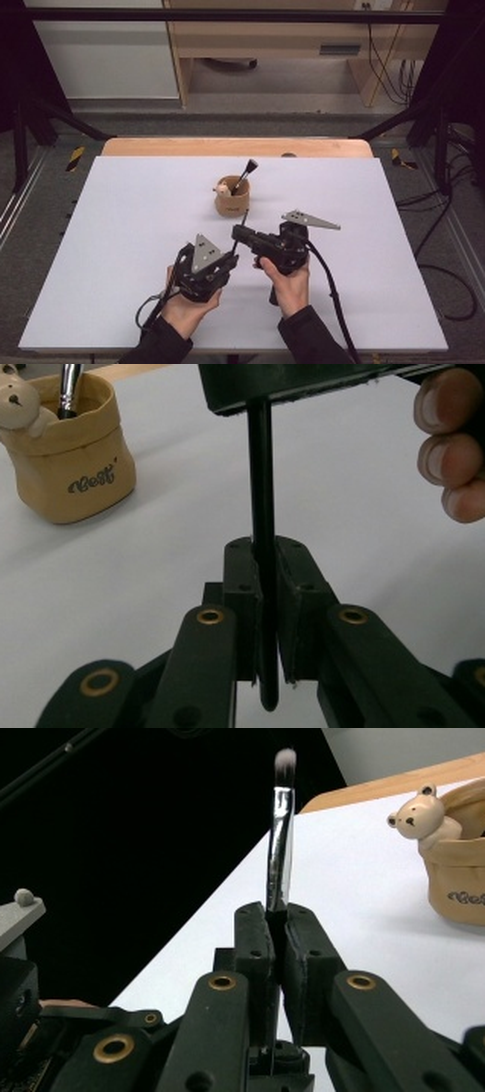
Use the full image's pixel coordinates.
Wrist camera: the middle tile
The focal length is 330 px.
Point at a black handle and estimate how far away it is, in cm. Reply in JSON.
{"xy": [260, 478], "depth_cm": 8.3}
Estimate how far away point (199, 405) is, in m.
0.362
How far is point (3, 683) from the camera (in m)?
0.172
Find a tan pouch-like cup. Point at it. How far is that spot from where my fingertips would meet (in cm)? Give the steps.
Where the fingertips would meet: pixel (257, 567), depth ≈ 11.4 cm
Tan pouch-like cup: pixel (70, 455), depth ≈ 20.7 cm
Forward = object depth - fingertip depth = 20.7 - 11.4 = 9.3 cm
Right of the fingertips ≈ -11.0 cm
Down from the fingertips ≈ -6.4 cm
Total distance = sqrt(forward^2 + right^2 + down^2) = sqrt(9.3^2 + (-11.0)^2 + (-6.4)^2) = 15.8 cm
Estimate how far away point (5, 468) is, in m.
0.286
